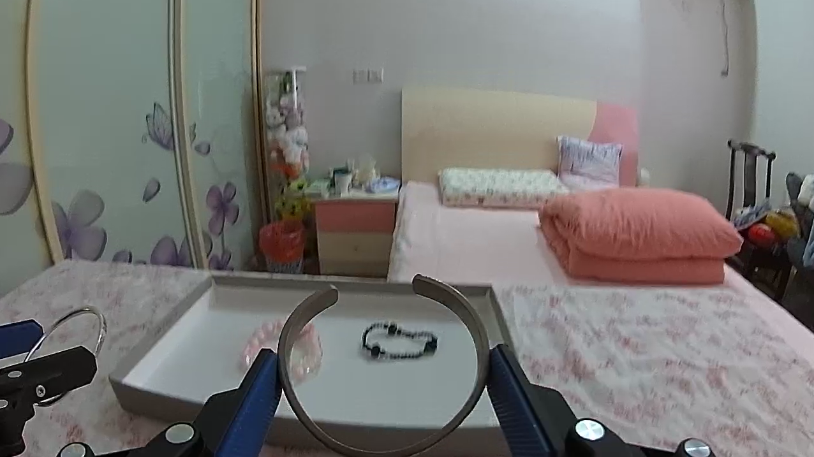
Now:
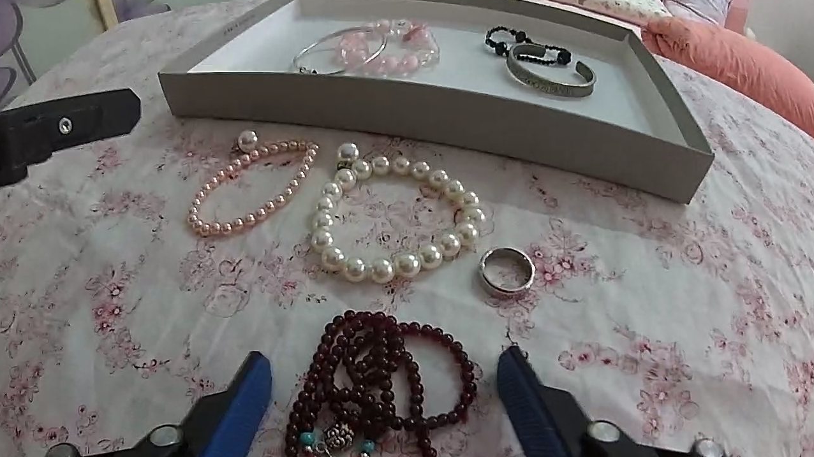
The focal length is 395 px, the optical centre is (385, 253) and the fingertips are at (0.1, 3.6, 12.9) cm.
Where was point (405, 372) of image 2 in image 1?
out of view
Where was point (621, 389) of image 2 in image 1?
out of view
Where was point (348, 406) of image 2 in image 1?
out of view
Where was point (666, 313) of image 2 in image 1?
out of view
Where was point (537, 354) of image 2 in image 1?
out of view
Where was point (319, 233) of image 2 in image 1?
out of view
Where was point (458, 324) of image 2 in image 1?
out of view
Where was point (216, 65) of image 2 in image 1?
[148, 363]
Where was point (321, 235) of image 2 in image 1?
out of view
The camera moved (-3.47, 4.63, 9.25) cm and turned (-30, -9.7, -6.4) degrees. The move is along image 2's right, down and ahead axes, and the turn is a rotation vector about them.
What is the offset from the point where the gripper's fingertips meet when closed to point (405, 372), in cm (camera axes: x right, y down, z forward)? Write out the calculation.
Match in image 1: out of view, so can't triangulate
Depth by eye ≈ 12.2 cm
Right of the camera = (x − centre x) × depth / focal length = (405 − 385) × 12.2 / 395 = 0.6 cm
Down from the camera = (y − centre y) × depth / focal length = (372 − 253) × 12.2 / 395 = 3.7 cm
From the fingertips = (right, down, depth) − fingertips = (0.6, 3.7, 12.2) − (0.1, 3.6, 12.9) = (0.5, 0.1, -0.7) cm
Between the fingers? yes
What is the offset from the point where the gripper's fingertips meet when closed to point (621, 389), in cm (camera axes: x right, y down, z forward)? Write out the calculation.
Match in image 1: out of view, so can't triangulate
Depth by eye ≈ 11.3 cm
Right of the camera ≈ 8.2 cm
Down from the camera ≈ 4.7 cm
From the fingertips = (right, down, depth) − fingertips = (8.2, 4.7, 11.3) − (0.1, 3.6, 12.9) = (8.1, 1.1, -1.6) cm
Between the fingers? no
